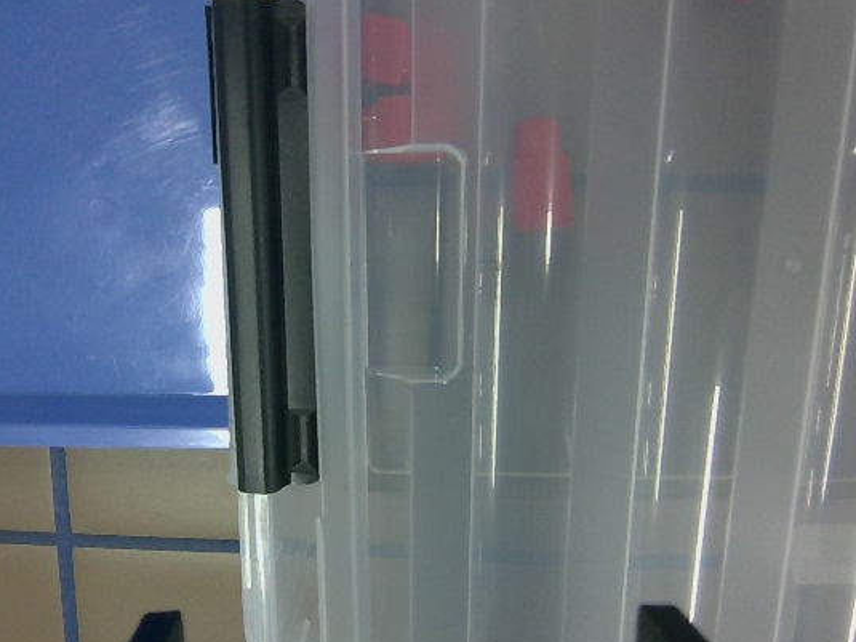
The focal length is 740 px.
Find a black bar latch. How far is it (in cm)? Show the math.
Pixel: (256, 34)
Opposite edges: (225, 244), (309, 241)
Apparent size = √((309 - 225)² + (244 - 241)²) = 84 px
Actual size ≈ 3.0 cm
Depth = focal length × actual size / apparent size = 740 × 3.0 / 84 = 26.4 cm
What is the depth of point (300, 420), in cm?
28.2
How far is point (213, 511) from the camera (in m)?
0.48
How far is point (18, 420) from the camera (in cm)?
44.7
